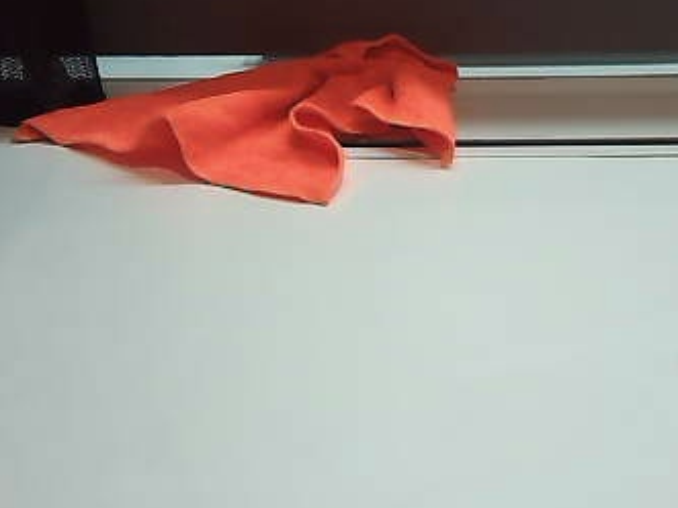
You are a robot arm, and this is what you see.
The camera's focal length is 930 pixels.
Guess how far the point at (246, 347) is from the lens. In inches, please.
Along the camera's viewing axis, the point at (246, 347) is 16.1 in out.
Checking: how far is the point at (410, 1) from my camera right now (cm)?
The distance from the camera to the point at (410, 1) is 67.0 cm.
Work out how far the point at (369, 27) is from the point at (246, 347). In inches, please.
The Euclidean distance from the point at (369, 27) to the point at (246, 347) measures 13.8 in.
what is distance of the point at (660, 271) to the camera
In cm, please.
The z-distance from the camera to the point at (660, 271) is 43.7 cm.
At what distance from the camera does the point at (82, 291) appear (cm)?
Looking through the camera, the point at (82, 291) is about 46.2 cm away.
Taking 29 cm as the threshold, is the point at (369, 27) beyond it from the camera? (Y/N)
Y
